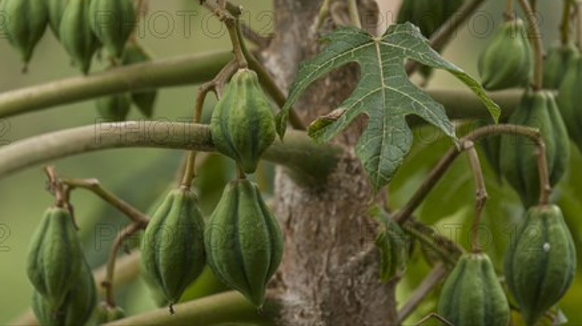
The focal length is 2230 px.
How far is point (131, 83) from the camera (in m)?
1.723
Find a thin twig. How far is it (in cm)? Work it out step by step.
Pixel: (107, 197)
Opposite edges: (61, 178), (149, 220)
Size in pixels = √((149 − 61)² + (220 − 178)²) = 98 px
Real size ≈ 7.0 cm
Distance from the camera = focal length × real size / size in pixels = 2230 × 7.0 / 98 = 159.3 cm
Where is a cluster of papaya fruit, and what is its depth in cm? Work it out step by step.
Pixel: (235, 213)
Opposite edges: (176, 301), (256, 75)
Size in pixels = √((256 − 176)² + (301 − 75)²) = 240 px
Real size ≈ 16.2 cm
Distance from the camera = focal length × real size / size in pixels = 2230 × 16.2 / 240 = 150.5 cm
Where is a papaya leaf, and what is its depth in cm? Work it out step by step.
Pixel: (378, 95)
Opposite edges: (293, 84), (498, 108)
Size in pixels = √((498 − 293)² + (108 − 84)²) = 206 px
Real size ≈ 13.7 cm
Distance from the camera = focal length × real size / size in pixels = 2230 × 13.7 / 206 = 148.3 cm
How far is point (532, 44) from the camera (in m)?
1.710
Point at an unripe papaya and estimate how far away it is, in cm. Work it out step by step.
Pixel: (244, 241)
Opposite edges: (236, 180), (255, 305)
Size in pixels = √((255 − 236)² + (305 − 180)²) = 126 px
Real size ≈ 8.5 cm
Distance from the camera = focal length × real size / size in pixels = 2230 × 8.5 / 126 = 150.4 cm
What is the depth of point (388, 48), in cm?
152.1
